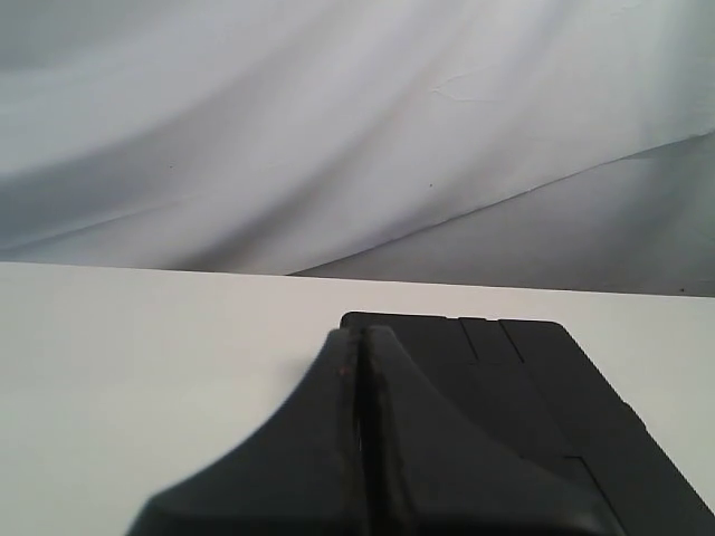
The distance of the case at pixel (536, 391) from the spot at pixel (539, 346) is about 7.0 centimetres.
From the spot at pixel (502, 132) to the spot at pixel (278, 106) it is 36.6 centimetres.
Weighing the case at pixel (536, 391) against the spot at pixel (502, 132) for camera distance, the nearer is the case at pixel (536, 391).
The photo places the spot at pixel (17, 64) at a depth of 85.5 centimetres.
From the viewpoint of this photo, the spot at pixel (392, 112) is 88.9 centimetres away.
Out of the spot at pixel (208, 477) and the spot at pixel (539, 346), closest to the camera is the spot at pixel (208, 477).
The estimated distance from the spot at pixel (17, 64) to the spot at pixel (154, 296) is 49.9 centimetres.
